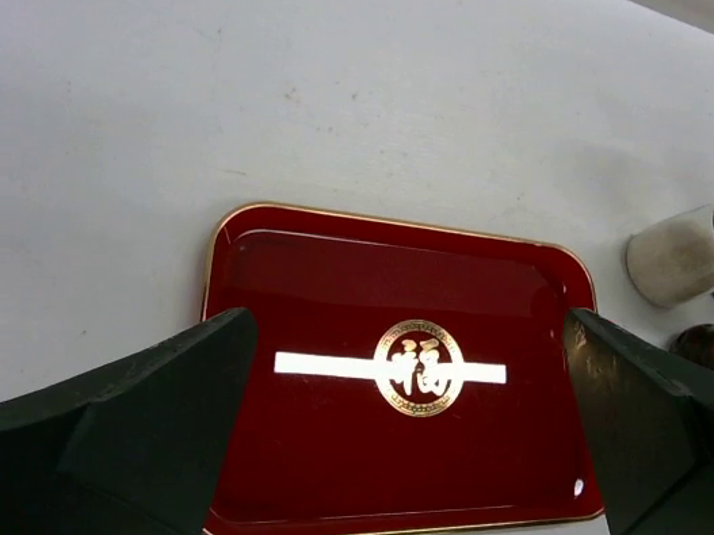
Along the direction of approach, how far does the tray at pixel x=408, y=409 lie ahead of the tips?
0.041 m.
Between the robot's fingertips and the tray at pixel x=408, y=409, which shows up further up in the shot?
The robot's fingertips.
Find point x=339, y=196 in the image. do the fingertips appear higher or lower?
Lower.
